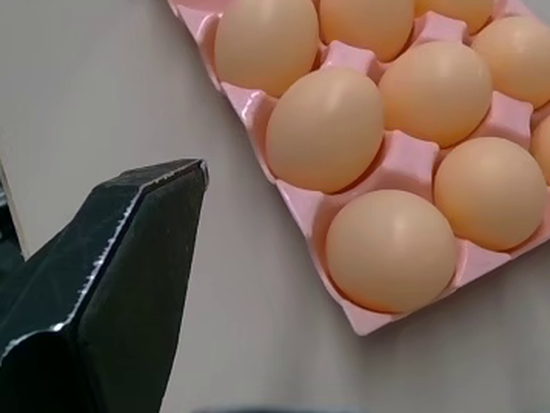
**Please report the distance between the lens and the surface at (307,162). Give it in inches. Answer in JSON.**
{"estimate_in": 8.0}

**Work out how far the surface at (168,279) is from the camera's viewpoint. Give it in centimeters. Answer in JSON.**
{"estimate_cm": 8.5}

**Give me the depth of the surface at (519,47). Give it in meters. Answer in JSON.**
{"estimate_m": 0.218}

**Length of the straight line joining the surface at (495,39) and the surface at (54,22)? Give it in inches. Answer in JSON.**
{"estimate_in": 7.7}

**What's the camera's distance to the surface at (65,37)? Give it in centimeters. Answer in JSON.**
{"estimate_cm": 28.0}

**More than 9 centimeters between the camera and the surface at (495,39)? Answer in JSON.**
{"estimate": true}

